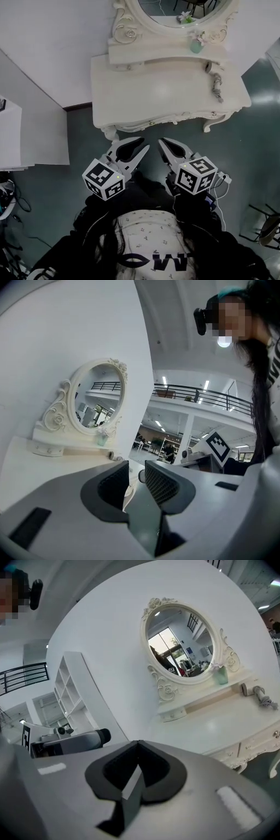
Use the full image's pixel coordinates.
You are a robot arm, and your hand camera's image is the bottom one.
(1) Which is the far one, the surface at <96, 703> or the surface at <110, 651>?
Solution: surface at <96, 703>
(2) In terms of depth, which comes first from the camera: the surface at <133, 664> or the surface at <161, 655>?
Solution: surface at <161, 655>
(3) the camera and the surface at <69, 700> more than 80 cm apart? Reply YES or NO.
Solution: YES.
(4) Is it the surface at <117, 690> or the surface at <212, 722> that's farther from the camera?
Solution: surface at <117, 690>
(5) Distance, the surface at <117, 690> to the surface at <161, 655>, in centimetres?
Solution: 52.6
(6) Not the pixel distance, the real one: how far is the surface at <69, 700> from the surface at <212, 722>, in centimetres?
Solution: 170.9
